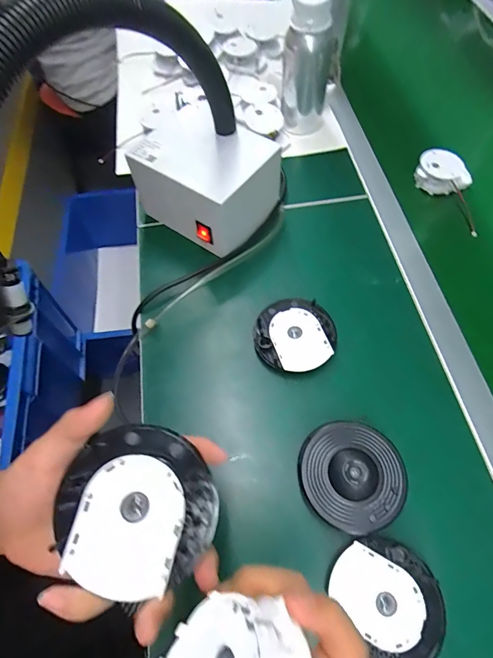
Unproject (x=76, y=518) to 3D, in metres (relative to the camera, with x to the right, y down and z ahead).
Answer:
(-0.102, 0.114, 0.223)

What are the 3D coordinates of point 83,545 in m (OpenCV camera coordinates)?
(-0.097, 0.129, 0.222)

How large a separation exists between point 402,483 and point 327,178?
0.495 meters

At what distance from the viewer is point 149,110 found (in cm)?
61.8

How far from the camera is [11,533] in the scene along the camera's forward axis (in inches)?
9.62

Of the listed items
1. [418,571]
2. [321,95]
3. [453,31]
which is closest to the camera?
[418,571]

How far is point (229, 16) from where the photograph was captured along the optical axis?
0.748 m

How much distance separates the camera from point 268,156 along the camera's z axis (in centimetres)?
46.1

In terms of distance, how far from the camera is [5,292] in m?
0.302

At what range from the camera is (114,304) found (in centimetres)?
141.6

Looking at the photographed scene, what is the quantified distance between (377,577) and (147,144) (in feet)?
1.779

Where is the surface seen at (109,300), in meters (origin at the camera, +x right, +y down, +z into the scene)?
(-0.516, -0.106, 1.406)

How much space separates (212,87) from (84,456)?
0.416 m

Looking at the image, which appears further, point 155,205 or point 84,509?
point 155,205

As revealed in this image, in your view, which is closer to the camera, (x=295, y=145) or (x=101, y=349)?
(x=295, y=145)

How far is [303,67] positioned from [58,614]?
67.8cm

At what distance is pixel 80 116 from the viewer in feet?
3.654

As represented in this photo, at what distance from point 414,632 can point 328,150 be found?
0.621 meters

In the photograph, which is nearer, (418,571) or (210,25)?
(418,571)

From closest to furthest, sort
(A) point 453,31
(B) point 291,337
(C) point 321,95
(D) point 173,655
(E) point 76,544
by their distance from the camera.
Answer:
1. (D) point 173,655
2. (E) point 76,544
3. (B) point 291,337
4. (C) point 321,95
5. (A) point 453,31

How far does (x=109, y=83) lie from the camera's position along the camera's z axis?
3.401ft

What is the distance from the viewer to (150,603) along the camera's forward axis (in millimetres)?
212

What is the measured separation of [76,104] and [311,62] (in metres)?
0.836
